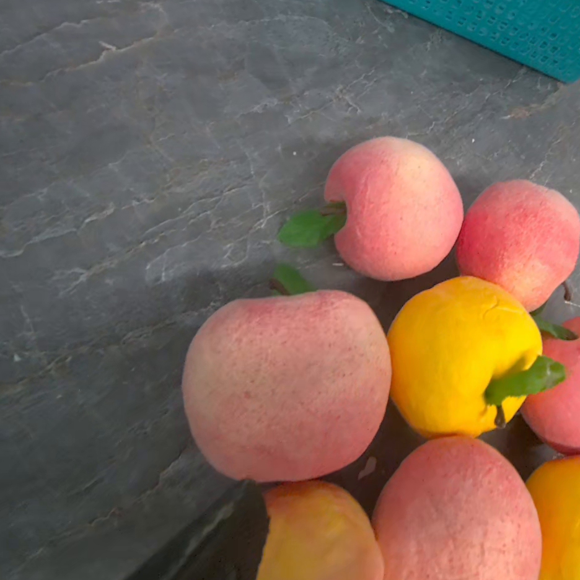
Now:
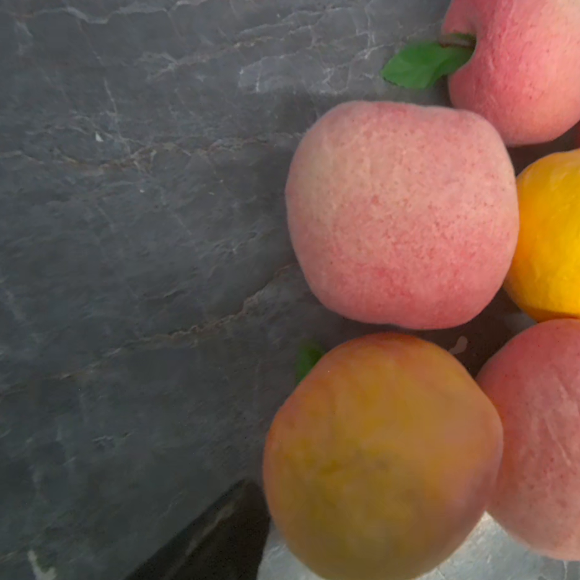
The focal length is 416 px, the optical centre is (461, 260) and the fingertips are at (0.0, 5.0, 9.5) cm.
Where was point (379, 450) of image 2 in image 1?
out of view
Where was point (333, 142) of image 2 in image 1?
[211, 351]
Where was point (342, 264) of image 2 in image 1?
[228, 448]
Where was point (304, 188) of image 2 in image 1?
[192, 389]
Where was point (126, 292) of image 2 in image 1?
[48, 493]
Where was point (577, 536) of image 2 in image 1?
out of view
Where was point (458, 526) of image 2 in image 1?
out of view
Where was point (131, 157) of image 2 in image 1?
[48, 367]
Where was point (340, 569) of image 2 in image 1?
out of view
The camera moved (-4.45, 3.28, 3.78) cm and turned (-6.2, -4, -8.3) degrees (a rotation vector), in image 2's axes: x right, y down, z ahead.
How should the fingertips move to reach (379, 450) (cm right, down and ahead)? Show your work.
Match in image 1: out of view, so can't triangulate
Depth ≈ 10.7 cm
Right of the camera ≈ -2.1 cm
Down from the camera ≈ 4.6 cm
From the fingertips = (right, down, depth) − fingertips = (-2.1, 4.6, 10.7) − (0.0, 5.0, 9.5) = (-2.1, -0.4, 1.2) cm
Would closing now pinch that exact spot? maybe
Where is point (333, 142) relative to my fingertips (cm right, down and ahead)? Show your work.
Match in image 1: (211, 351)
Lens distortion: small, but non-square pixels can throw off triangulation
Depth ≈ 11.9 cm
Right of the camera ≈ -3.7 cm
Down from the camera ≈ -3.1 cm
From the fingertips = (right, down, depth) − fingertips = (-3.7, -3.1, 11.9) − (0.0, 5.0, 9.5) = (-3.7, -8.1, 2.4) cm
Would closing now pinch that exact spot? no
